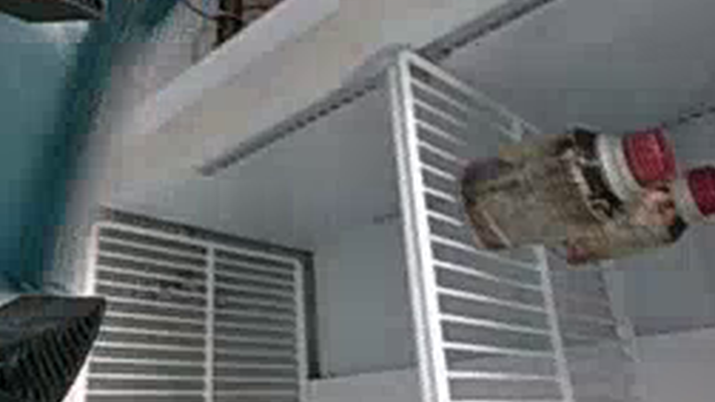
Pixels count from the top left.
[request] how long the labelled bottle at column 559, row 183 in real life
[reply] Best guess, 0.128 metres.
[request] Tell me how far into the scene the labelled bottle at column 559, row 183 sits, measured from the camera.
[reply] About 0.383 metres.
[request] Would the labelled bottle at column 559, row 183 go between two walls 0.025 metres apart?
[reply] No
